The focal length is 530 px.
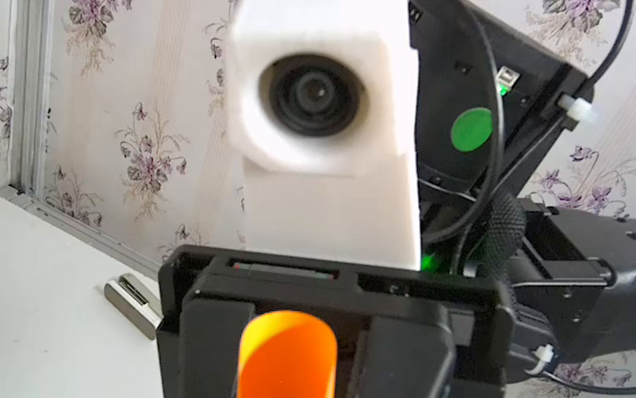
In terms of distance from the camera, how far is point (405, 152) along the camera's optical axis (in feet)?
0.384

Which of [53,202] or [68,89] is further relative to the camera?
[53,202]

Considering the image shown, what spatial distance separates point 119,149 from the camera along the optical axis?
81.4 cm

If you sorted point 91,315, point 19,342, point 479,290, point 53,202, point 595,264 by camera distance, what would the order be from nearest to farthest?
1. point 479,290
2. point 595,264
3. point 19,342
4. point 91,315
5. point 53,202

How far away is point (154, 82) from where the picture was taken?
76.2cm

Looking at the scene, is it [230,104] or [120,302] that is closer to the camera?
[230,104]

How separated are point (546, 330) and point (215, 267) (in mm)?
166

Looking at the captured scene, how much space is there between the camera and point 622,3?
2.014ft

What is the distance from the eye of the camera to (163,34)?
0.735 meters

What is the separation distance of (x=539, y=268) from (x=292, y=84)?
18.6 centimetres

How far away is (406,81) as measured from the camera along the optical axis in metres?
0.105

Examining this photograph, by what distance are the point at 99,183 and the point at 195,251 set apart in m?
0.761

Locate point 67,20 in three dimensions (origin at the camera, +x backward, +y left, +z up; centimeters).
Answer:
(-75.9, 37.0, 24.3)

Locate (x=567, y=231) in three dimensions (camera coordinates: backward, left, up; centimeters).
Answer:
(-27.3, -11.7, -1.6)

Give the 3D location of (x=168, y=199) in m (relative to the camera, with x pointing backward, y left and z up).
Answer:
(-0.821, 0.241, -0.001)

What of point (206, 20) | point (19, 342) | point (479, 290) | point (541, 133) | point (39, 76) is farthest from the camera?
point (39, 76)

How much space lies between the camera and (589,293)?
9.90 inches

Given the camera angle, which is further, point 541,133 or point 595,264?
point 595,264

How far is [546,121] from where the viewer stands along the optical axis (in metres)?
0.205

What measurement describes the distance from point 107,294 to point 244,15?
66.2cm

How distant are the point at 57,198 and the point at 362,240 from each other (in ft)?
2.894

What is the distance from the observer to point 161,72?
2.476ft

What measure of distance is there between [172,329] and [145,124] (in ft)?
2.242
